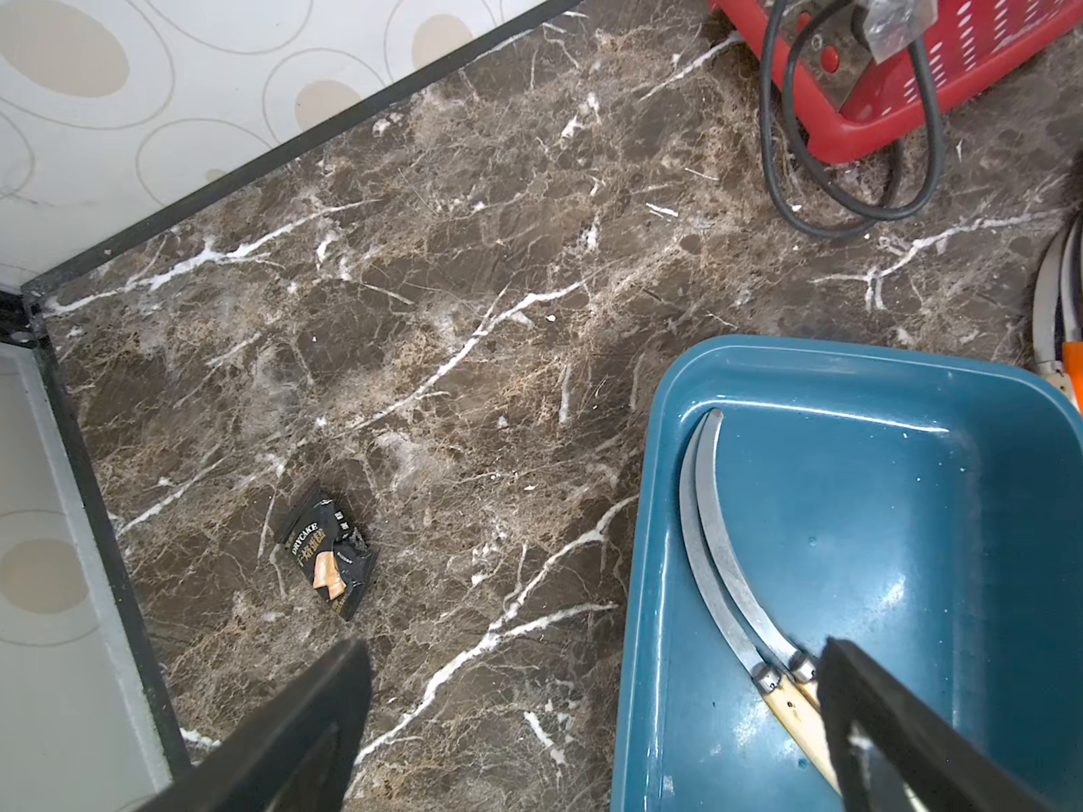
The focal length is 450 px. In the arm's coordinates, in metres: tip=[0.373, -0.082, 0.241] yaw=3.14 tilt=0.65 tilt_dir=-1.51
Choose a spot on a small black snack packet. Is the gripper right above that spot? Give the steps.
Small black snack packet: pixel (319, 534)
Where the gripper would land: (612, 543)
Error right in the picture ~ -0.198 m
Error up in the picture ~ 0.009 m
Picture right, in the arm's axes = (cos(yaw), sin(yaw)) = (cos(3.14), sin(3.14)) = (-1.000, 0.002)
Picture up, in the arm's axes = (-sin(yaw), cos(yaw)) = (-0.002, -1.000)
Move = error right * picture right + error up * picture up = -0.198 * (-1.000, 0.002) + 0.009 * (-0.002, -1.000) = (0.198, -0.009) m
New position = tip + move = (0.373, -0.082) + (0.198, -0.009) = (0.571, -0.091) m
Distance to move = sqrt(0.198**2 + (-0.009)**2) = 0.198 m
Lined up (within 0.02 m)? 0.198 >= 0.02, so no
